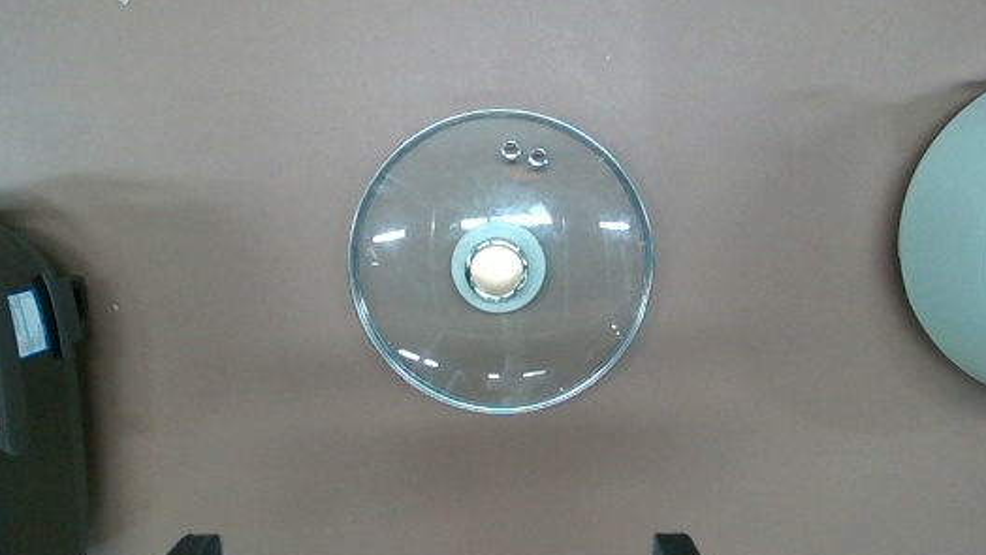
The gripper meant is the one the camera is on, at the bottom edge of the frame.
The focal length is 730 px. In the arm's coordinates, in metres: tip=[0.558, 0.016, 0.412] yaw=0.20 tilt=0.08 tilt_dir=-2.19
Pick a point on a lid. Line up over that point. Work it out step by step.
Lid: at (503, 234)
Where the gripper would land: (500, 290)
Gap right in the picture: about 0.001 m
Gap up in the picture: about 0.040 m
Picture right, in the arm's axes = (cos(yaw), sin(yaw)) = (cos(0.20), sin(0.20)) = (0.980, 0.199)
Picture up, in the arm's axes = (-sin(yaw), cos(yaw)) = (-0.199, 0.980)
Move = gap right * picture right + gap up * picture up = 0.001 * (0.980, 0.199) + 0.040 * (-0.199, 0.980) = (-0.007, 0.039) m
Goal = tip + move = (0.558, 0.016) + (-0.007, 0.039) = (0.551, 0.055) m
Distance to move = sqrt((-0.007)^2 + 0.039^2) = 0.040 m
Lined up before moving (within 0.02 m)? 0.040 >= 0.02, so no
